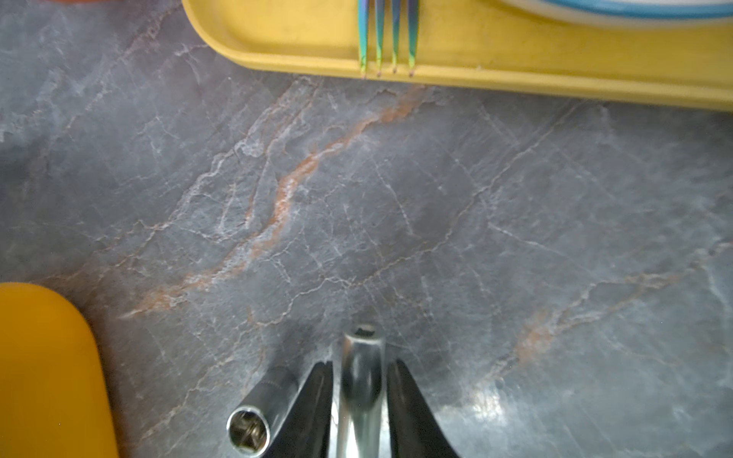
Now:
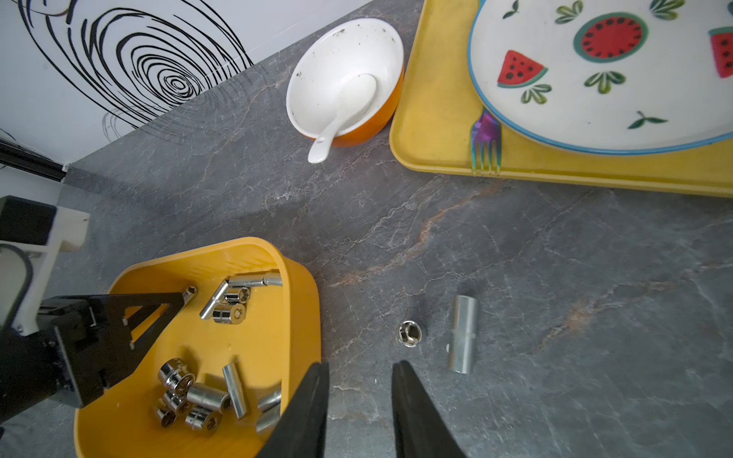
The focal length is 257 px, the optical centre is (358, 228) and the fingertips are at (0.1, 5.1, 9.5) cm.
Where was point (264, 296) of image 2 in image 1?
out of view
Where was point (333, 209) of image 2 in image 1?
[102, 161]
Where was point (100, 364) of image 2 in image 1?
out of view
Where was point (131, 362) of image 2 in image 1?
out of view
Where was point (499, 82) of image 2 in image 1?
out of view
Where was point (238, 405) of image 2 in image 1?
out of view
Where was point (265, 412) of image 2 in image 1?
out of view
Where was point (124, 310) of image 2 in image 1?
out of view
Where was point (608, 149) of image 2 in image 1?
[625, 5]
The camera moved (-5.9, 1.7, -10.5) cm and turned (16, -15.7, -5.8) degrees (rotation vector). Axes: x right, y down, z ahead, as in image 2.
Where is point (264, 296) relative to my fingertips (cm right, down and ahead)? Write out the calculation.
Match in image 1: out of view, so can't triangulate
Estimated depth ≈ 26.6 cm
Right of the camera ≈ -9.8 cm
Down from the camera ≈ 6.6 cm
From the fingertips = (right, down, depth) − fingertips = (-9.8, 6.6, 26.6) − (0.1, 5.1, 9.5) = (-9.9, 1.5, 17.1) cm
If I closed now, would that point be between the fingertips? no
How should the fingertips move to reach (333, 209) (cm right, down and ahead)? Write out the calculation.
Match in image 1: (102, 161)
Lens distortion: small
Without the rotation = (102, 161) rotated by (-16, 15.7, 5.8) degrees = (223, 223)
Disparity in x = 223 − 333 = -110 px
Pixels from centre = 223 − 358 = -135 px
Depth = (focal length × move right − pixels from centre × move ahead) / disparity = (257 × (-5.9) − (-135) × (-10.5)) / (-110) = (-1516.3 − 1417.5) / (-110) = -2933.8 / (-110) = 26.7 cm
Right of the camera ≈ -2.6 cm
Down from the camera ≈ -1.8 cm
From the fingertips = (right, down, depth) − fingertips = (-2.6, -1.8, 26.7) − (0.1, 5.1, 9.5) = (-2.7, -6.9, 17.2) cm
If I closed now, would that point be between the fingertips? no
